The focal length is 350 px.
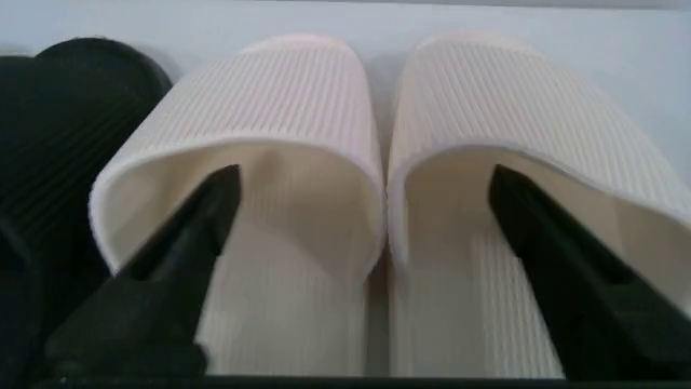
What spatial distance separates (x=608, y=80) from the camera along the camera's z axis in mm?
210
